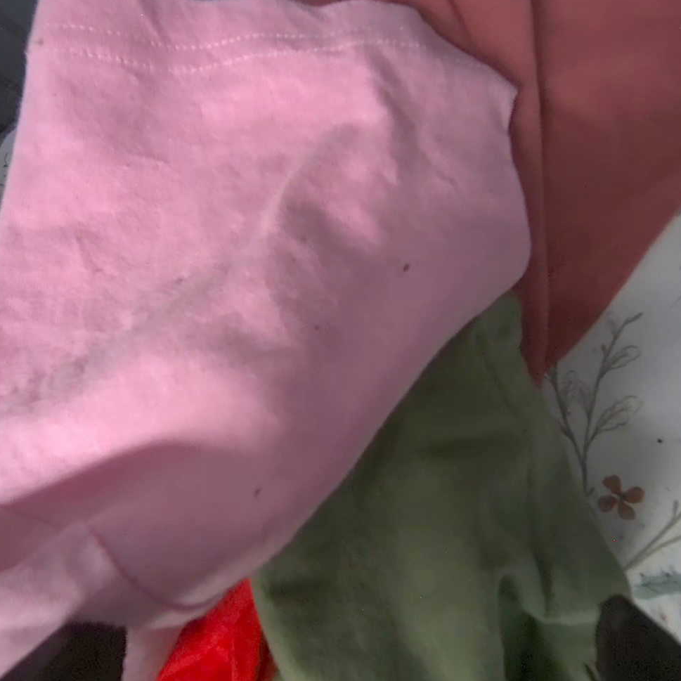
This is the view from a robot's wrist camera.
Operator: Tell me which is closer to the gripper: the olive green cloth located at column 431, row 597 or the light pink garment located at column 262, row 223.
Robot: olive green cloth
